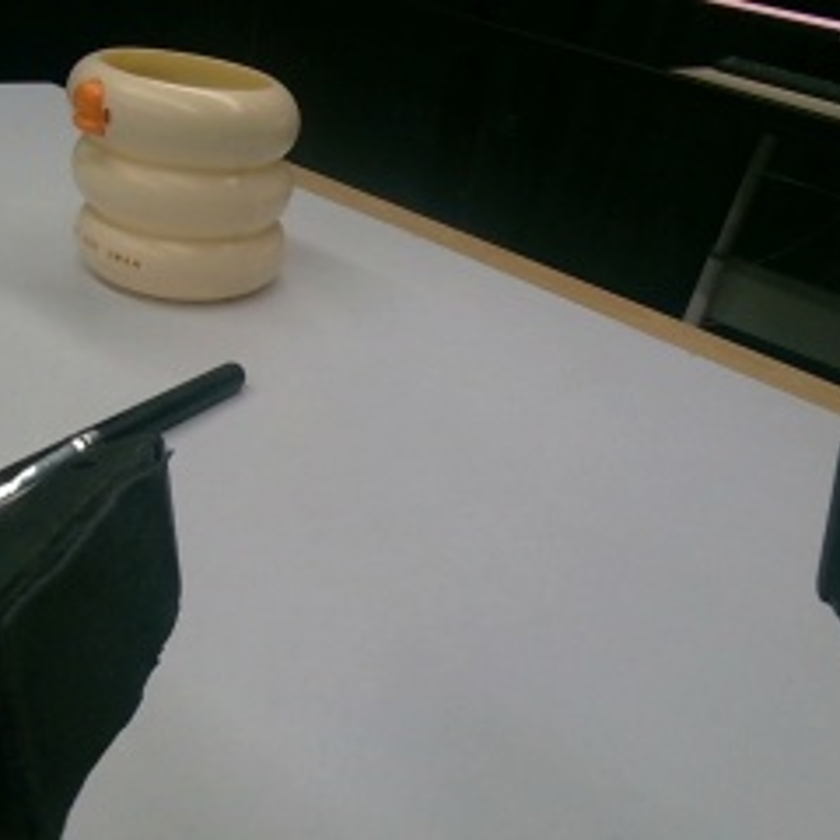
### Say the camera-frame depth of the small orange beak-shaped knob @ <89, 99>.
Somewhere near 0.318 metres.

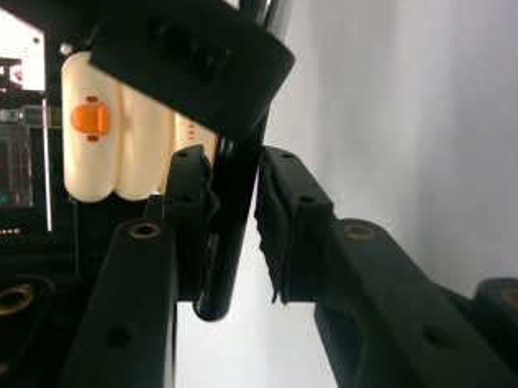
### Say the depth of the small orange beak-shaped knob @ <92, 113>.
Somewhere near 0.205 metres.

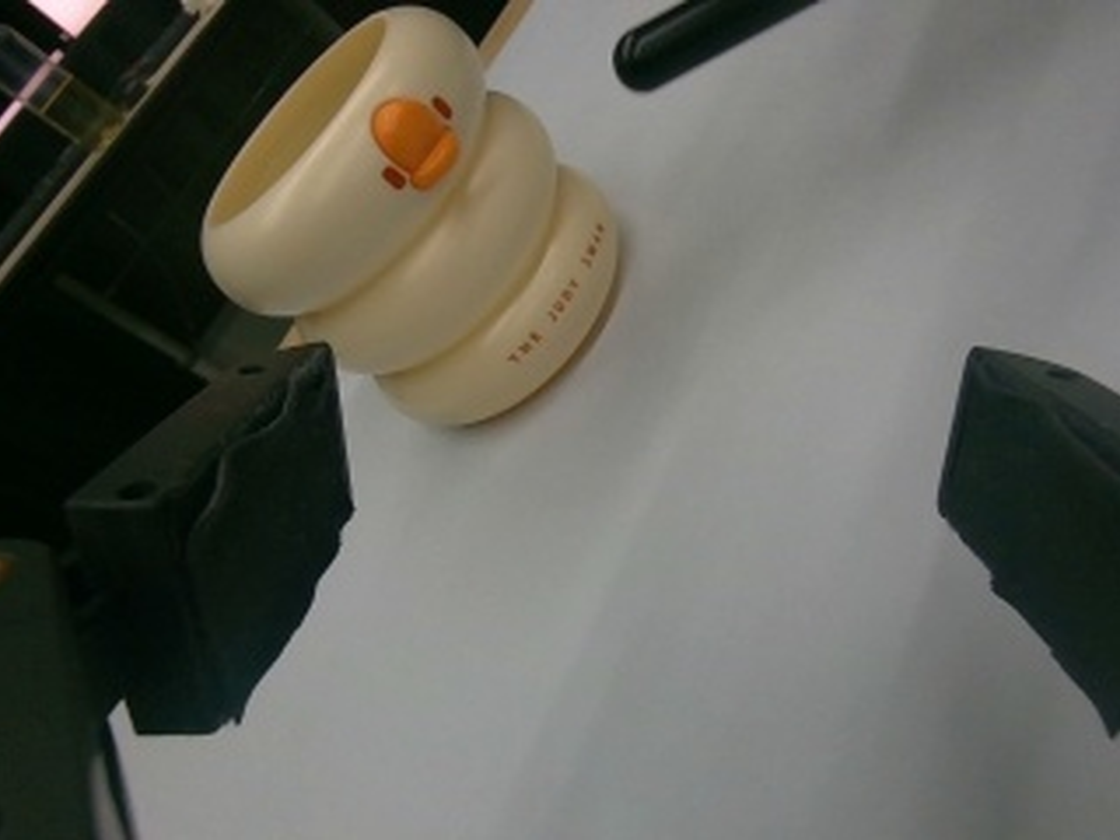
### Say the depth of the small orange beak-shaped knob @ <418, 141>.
Somewhere near 0.186 metres.

